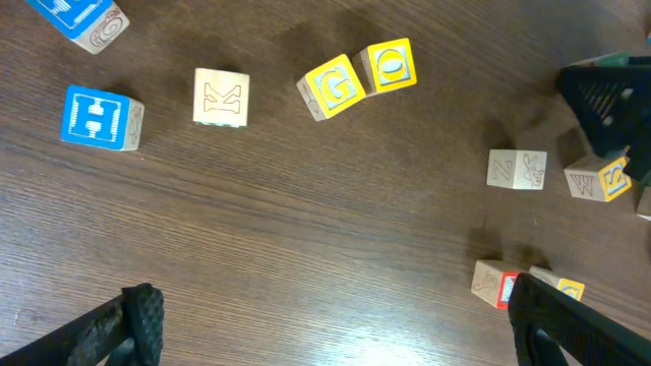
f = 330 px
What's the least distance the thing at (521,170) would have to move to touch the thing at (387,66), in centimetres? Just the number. 9.9
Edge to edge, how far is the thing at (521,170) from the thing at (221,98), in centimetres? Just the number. 19.7
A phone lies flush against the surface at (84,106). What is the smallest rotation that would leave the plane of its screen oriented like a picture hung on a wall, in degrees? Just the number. 88
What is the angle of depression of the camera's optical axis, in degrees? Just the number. 74
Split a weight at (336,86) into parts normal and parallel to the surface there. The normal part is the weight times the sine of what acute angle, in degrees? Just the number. 90
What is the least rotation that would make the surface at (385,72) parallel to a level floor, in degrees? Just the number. 1
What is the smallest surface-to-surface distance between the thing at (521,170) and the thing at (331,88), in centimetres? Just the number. 12.8
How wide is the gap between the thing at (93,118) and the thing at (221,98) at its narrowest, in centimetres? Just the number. 3.1
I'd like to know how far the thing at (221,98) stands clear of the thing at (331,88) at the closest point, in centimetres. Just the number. 3.2
